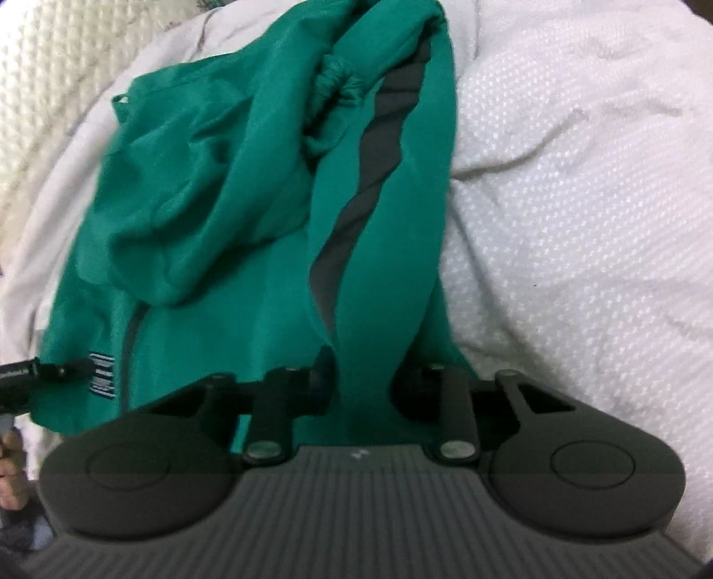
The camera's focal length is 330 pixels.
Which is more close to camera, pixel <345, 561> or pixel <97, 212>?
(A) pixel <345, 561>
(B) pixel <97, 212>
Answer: (A)
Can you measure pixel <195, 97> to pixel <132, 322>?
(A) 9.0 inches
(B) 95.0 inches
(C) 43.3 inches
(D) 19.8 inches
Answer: (A)
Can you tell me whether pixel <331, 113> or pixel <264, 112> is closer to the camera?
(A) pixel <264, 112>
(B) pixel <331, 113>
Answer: (A)
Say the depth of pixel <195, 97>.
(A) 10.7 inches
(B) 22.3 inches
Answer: (A)
